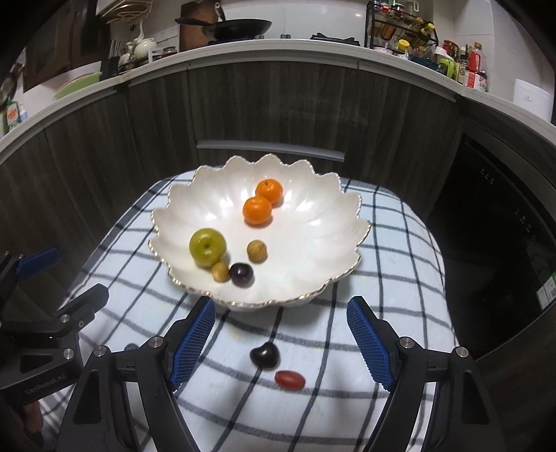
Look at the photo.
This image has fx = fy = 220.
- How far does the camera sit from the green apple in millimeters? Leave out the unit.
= 239
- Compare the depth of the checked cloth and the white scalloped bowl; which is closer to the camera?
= checked cloth
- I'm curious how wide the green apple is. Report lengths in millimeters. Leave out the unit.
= 44
